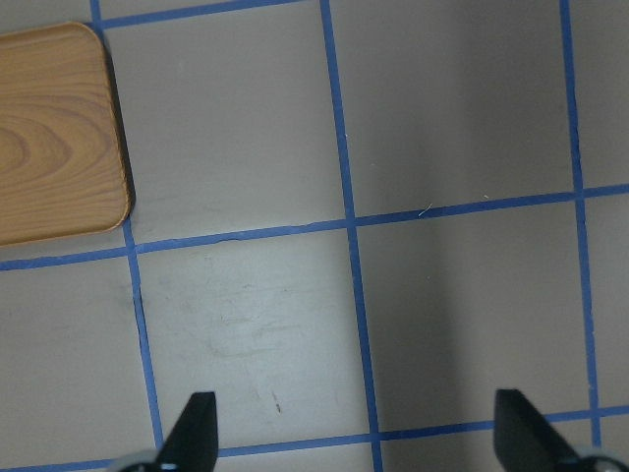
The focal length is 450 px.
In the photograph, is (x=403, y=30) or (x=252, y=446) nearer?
(x=403, y=30)

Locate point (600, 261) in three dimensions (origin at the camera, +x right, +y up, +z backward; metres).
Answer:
(0.299, -0.028, -0.482)

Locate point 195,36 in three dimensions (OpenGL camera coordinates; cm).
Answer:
(-13.0, 20.8, -47.7)

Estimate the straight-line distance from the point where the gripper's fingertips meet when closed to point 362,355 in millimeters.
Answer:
347

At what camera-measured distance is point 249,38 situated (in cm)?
47.6

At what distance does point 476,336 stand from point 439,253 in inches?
3.93

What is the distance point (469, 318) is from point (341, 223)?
0.172 metres

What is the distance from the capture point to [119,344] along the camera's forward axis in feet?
1.655

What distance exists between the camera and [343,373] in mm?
500

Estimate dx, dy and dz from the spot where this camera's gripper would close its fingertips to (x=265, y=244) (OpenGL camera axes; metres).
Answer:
(-0.069, 0.049, -0.331)

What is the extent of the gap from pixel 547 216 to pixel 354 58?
10.37 inches

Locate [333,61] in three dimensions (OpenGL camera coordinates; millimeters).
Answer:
(15, 182, -475)

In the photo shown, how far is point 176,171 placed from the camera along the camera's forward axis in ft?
1.603

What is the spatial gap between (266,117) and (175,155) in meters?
0.106

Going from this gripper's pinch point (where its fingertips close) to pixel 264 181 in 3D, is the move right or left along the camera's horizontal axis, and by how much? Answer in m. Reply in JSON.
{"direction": "left", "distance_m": 0.070}

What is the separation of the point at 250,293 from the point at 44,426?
0.283 m

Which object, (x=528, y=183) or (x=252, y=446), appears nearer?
(x=528, y=183)

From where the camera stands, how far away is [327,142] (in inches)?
18.96

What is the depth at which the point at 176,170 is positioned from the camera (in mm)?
488

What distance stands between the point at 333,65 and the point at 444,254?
0.759ft

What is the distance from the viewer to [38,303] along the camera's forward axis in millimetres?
504

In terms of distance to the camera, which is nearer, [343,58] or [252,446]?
[343,58]

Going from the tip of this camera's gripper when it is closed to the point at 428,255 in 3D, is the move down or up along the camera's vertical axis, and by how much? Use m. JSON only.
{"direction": "up", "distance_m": 0.037}

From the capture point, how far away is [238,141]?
48.4cm

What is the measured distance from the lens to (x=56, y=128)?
48.6 cm
